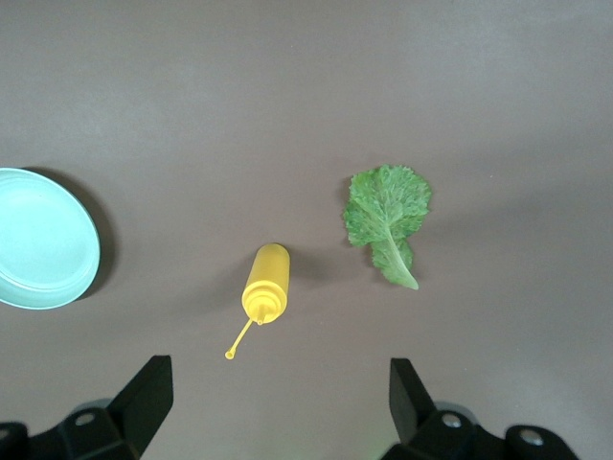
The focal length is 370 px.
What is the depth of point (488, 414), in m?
0.61
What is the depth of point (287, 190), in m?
0.50
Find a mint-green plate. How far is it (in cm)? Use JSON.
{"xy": [50, 244], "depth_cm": 51.2}
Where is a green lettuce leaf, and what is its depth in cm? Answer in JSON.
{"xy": [386, 210], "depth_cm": 48.5}
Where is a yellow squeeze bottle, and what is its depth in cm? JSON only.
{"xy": [264, 294], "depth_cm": 38.2}
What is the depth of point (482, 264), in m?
0.53
